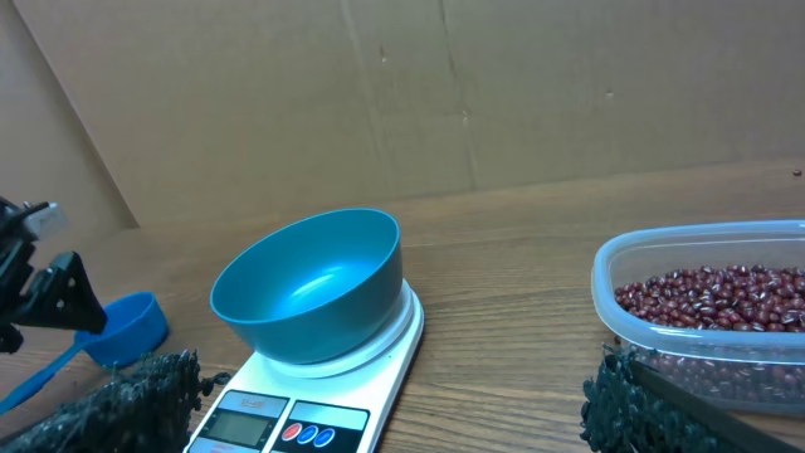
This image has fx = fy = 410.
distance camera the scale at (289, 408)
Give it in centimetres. 31.6 centimetres
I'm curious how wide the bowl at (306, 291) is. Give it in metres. 0.135 metres
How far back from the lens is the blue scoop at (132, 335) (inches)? 17.7 inches
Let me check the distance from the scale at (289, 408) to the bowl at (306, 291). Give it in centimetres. 12.8 centimetres
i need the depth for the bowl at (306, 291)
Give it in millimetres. 419 millimetres
